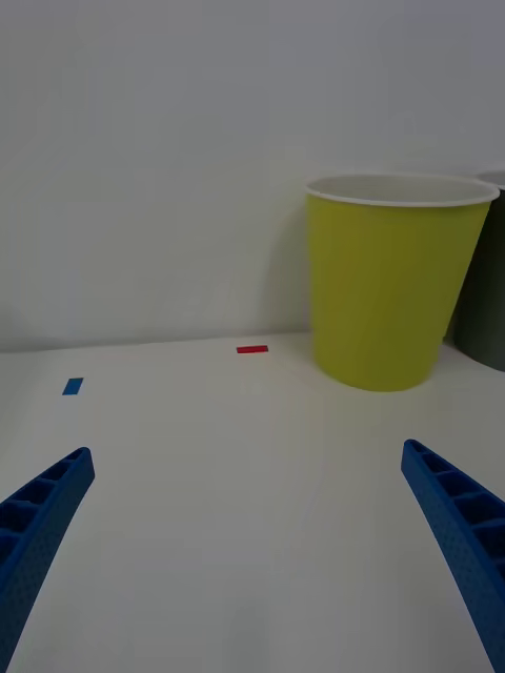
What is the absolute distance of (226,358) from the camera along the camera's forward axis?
0.58m

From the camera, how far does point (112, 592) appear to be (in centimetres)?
29.3

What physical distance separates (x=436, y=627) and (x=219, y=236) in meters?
0.47

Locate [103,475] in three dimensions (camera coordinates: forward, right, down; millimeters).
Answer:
(395, -141, 132)

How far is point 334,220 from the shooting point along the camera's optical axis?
16.56 inches

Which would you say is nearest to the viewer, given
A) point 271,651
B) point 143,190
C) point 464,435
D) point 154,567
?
point 271,651

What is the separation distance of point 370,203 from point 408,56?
248mm

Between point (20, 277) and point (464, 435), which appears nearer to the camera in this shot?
point (464, 435)

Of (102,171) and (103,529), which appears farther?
(102,171)

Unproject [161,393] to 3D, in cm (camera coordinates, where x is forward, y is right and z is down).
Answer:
(51.0, -11.0, 6.8)

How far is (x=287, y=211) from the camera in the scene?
0.56 meters

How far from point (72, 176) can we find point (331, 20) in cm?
35.5

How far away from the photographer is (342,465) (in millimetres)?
402

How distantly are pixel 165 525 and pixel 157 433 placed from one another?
11.9 centimetres

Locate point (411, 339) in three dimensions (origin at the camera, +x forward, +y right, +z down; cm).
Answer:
(46.8, 18.3, 0.1)

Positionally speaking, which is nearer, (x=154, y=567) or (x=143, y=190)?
(x=154, y=567)

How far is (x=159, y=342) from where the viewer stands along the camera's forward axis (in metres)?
0.63

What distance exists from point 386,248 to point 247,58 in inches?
11.01

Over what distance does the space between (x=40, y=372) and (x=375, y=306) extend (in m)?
0.44

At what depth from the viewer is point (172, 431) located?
17.67 inches

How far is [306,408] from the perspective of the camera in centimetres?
48.1

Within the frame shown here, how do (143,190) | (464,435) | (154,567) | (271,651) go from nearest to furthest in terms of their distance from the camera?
1. (271,651)
2. (154,567)
3. (464,435)
4. (143,190)

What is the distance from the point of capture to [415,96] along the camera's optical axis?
20.13 inches
